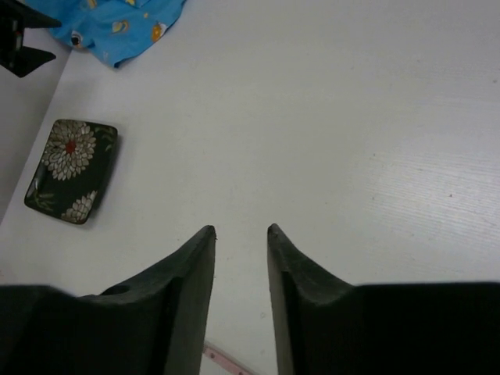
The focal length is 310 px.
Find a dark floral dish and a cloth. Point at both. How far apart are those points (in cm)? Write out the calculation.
Dark floral dish: pixel (73, 166), depth ≈ 60.6 cm
Cloth: pixel (117, 29), depth ≈ 65.7 cm
Offset in the image plane ≈ 30.5 cm
Depth offset = 65.7 − 60.6 = 5.1 cm
Distance = √(offset in the image plane² + depth offset²) = √(30.5² + 5.1²) = 30.9 cm
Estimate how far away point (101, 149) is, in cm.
58.4
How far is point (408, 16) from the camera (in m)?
0.43
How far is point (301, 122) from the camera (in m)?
0.45
